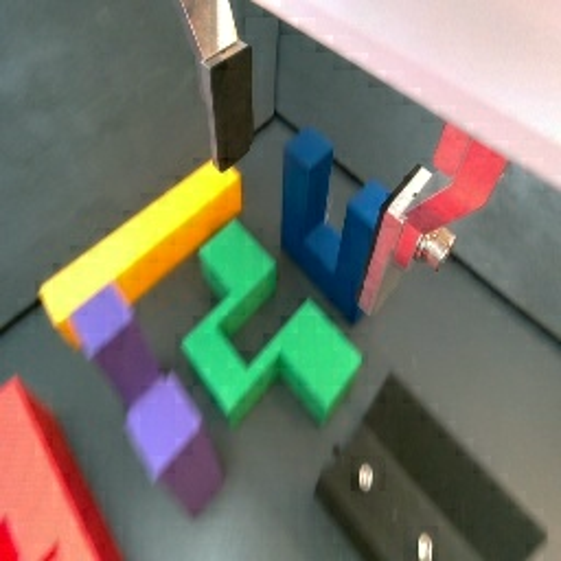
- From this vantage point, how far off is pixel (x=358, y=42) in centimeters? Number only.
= 7
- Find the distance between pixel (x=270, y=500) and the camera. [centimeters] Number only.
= 26
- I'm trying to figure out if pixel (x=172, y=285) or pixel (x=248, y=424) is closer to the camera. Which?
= pixel (x=248, y=424)
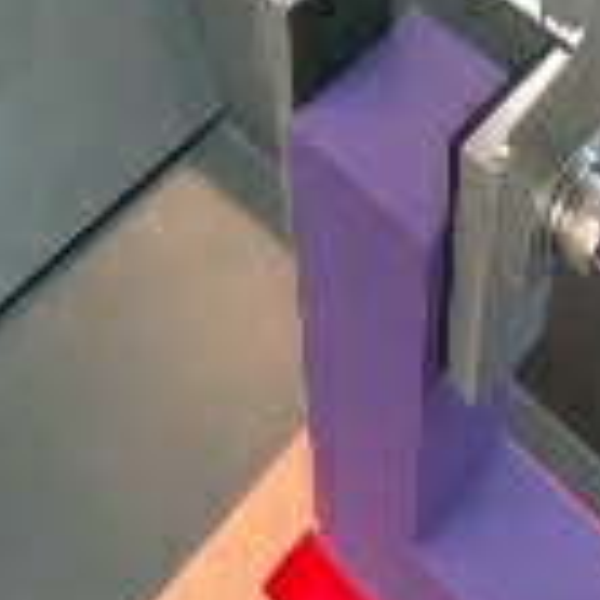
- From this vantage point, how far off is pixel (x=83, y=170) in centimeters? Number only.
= 58
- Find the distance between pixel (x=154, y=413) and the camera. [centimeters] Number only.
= 51
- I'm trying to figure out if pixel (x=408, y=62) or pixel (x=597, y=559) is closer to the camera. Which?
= pixel (x=408, y=62)
